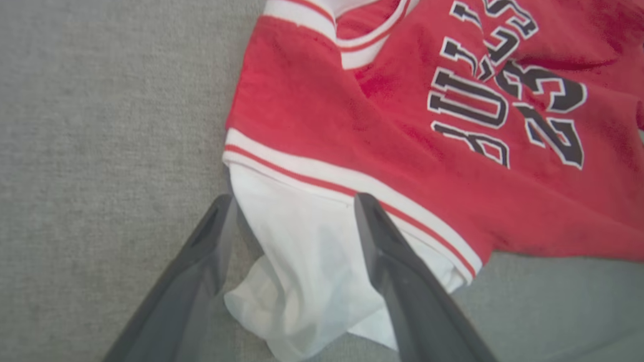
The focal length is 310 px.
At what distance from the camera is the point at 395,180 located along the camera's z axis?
16.5 centimetres

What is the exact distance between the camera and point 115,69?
141mm

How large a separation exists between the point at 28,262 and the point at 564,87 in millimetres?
352

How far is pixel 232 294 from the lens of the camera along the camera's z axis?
136 millimetres

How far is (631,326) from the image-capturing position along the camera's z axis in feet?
0.845

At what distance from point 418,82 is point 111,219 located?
0.187 metres

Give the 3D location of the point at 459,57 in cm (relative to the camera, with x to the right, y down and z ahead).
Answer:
(8.6, -7.8, 19.7)

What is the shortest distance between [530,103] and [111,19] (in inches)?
11.37

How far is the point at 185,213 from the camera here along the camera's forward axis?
0.139 metres

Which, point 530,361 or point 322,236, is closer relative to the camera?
point 322,236

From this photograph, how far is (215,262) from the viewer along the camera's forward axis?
78mm

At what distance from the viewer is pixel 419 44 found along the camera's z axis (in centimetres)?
19.2

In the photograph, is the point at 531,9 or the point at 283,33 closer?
the point at 283,33

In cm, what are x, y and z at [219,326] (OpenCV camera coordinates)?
(-4.7, 6.7, 13.6)

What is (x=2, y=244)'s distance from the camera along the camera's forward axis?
109mm

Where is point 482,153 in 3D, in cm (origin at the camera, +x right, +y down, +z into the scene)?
(10.4, -1.8, 20.6)

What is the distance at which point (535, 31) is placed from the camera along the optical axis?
0.759ft

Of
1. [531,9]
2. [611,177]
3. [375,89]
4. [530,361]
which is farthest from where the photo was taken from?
[611,177]

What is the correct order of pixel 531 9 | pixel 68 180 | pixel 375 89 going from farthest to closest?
pixel 531 9
pixel 375 89
pixel 68 180

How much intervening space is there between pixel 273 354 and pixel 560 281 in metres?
0.216

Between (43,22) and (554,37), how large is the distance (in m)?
0.336

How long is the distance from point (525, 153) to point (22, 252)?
0.288 metres

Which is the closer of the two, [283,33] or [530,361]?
[283,33]
